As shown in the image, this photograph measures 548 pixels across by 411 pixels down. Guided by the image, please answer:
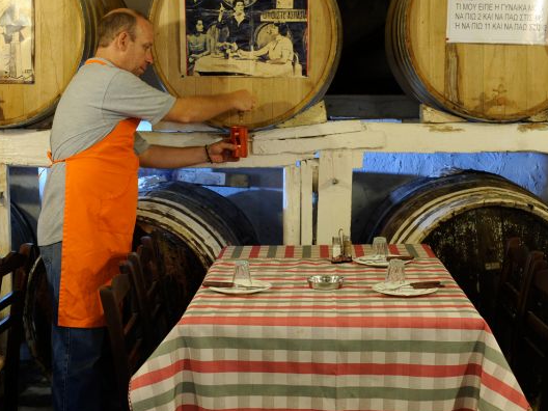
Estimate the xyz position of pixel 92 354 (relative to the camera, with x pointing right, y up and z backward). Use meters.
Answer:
(-0.67, -0.55, -3.08)

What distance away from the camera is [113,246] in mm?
3077

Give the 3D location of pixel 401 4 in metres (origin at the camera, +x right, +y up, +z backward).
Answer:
(0.52, 0.82, -3.35)

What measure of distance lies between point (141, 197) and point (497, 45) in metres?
1.63

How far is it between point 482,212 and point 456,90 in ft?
1.66

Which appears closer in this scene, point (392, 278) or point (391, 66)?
point (392, 278)

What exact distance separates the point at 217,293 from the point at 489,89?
5.01ft

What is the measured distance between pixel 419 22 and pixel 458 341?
157cm

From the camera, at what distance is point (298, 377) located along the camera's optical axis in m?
2.19

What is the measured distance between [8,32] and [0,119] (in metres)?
0.36

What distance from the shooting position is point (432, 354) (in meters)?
2.17

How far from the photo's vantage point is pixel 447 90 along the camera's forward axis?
3312mm

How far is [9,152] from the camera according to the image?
11.6 ft

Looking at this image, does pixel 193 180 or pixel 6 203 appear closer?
pixel 6 203

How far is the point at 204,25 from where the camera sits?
3.32m

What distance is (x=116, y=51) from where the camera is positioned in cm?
308

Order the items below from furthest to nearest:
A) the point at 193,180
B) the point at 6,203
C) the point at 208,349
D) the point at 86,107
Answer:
the point at 193,180
the point at 6,203
the point at 86,107
the point at 208,349

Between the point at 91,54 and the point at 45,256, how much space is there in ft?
2.91

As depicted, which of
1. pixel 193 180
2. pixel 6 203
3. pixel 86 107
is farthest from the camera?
pixel 193 180

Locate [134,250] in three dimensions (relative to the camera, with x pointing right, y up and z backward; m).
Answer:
(-0.59, -0.19, -3.49)

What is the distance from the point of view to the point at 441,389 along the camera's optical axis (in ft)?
7.14

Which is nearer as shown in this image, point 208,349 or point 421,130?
point 208,349

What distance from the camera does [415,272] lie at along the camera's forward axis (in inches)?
108
